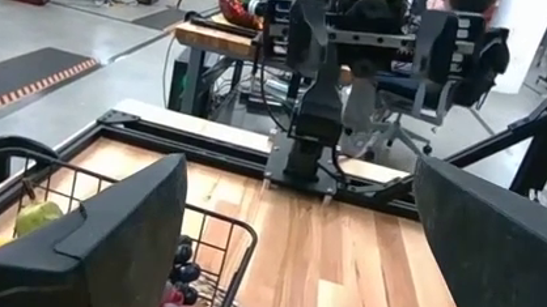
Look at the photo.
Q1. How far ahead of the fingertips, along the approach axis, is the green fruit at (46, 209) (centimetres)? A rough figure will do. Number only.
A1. 19

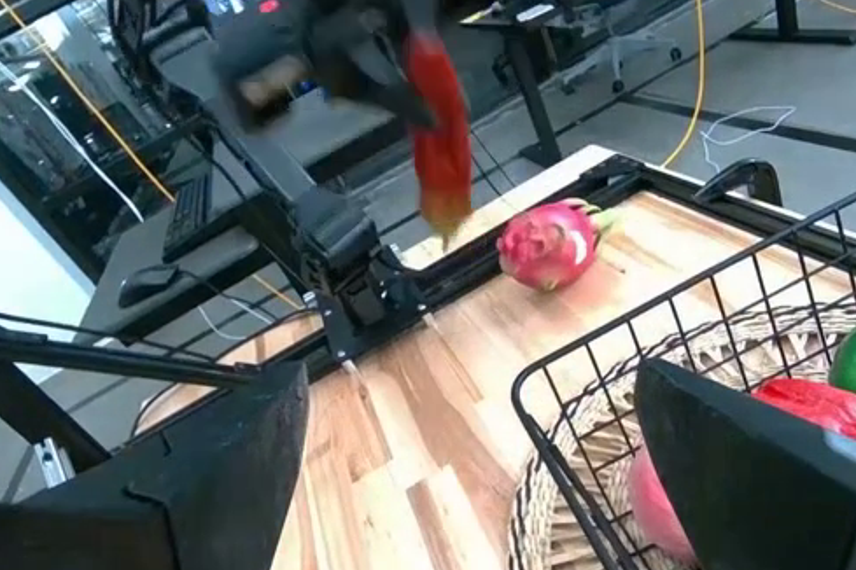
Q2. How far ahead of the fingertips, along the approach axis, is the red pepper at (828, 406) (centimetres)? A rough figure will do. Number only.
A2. 17

